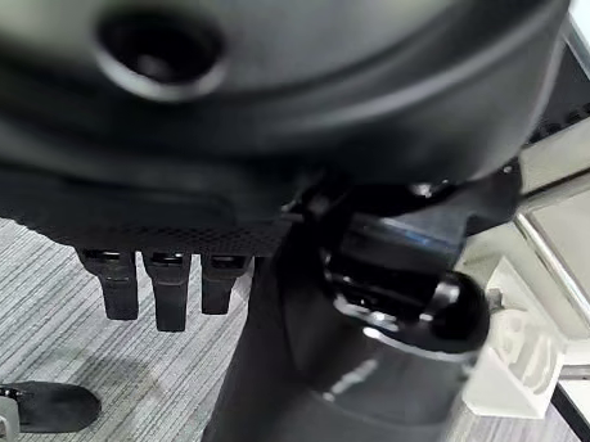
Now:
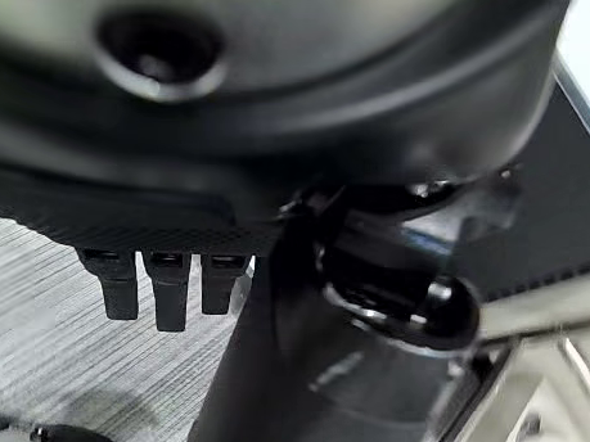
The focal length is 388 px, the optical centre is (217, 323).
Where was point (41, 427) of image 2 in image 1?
[10, 387]
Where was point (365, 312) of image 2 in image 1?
moved
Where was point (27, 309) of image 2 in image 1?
out of view
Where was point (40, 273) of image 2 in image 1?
out of view
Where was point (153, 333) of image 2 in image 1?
hidden
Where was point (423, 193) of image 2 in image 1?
on the gripper
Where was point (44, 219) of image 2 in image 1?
on the gripper
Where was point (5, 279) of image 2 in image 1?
out of view
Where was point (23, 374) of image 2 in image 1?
out of view
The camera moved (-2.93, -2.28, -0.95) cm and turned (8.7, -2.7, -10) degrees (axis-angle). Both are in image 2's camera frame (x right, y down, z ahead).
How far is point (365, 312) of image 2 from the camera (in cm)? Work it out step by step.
Same point in image 1: it moved, so can't triangulate
Depth ≈ 6.9 cm
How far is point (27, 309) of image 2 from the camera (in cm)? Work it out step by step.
Same point in image 1: out of view, so can't triangulate
Depth ≈ 56.0 cm
